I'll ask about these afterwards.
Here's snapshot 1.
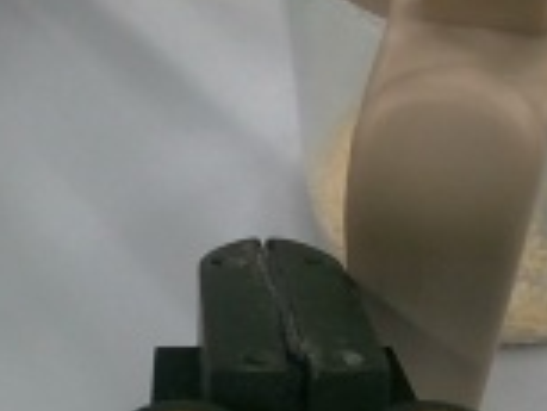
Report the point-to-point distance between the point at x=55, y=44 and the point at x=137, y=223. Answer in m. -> Around 0.071 metres
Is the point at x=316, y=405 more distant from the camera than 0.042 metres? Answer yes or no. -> Yes
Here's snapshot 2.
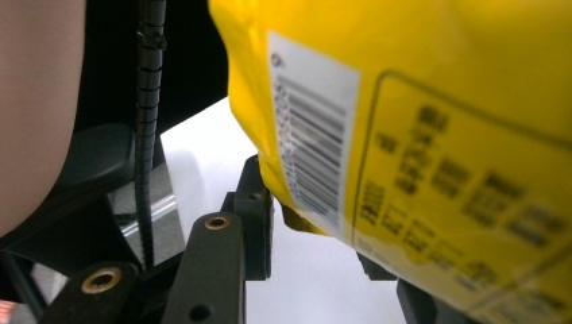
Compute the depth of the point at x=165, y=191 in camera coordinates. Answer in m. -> Around 1.225 metres
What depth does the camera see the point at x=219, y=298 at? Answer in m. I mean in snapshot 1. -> Around 0.090 metres
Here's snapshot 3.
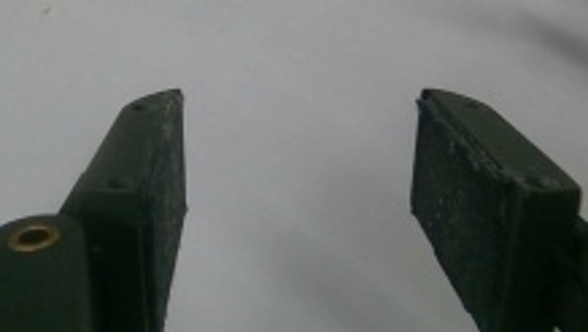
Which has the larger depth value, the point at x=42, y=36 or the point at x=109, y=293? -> The point at x=42, y=36
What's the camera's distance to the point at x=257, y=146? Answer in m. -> Around 0.178 metres
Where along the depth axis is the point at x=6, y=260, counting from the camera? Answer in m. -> Around 0.063 metres
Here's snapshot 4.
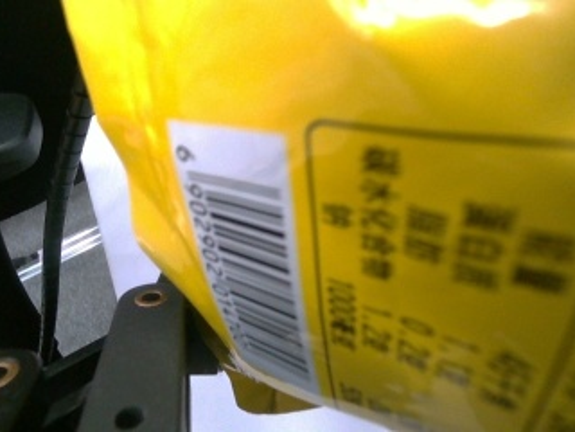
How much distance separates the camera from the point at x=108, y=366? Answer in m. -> Around 0.063 metres
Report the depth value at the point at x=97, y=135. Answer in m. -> Around 0.318 metres
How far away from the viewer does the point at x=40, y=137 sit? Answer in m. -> Around 0.232 metres
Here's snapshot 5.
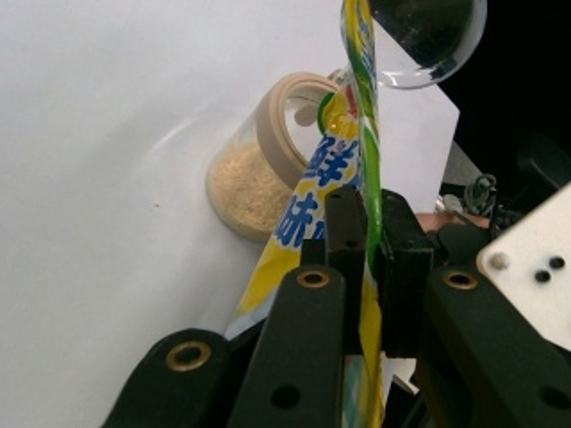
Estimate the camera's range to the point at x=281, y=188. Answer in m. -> Around 0.218 metres
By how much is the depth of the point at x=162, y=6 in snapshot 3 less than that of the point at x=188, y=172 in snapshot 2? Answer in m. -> 0.106 metres
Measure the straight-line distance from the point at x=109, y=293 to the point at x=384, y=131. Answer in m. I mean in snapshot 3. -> Around 0.117 metres
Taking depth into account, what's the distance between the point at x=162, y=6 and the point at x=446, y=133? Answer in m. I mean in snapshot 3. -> Around 0.146 metres
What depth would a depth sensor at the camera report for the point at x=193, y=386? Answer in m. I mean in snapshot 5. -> Around 0.055 metres
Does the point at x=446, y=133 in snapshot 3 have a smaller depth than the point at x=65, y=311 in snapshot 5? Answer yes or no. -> Yes
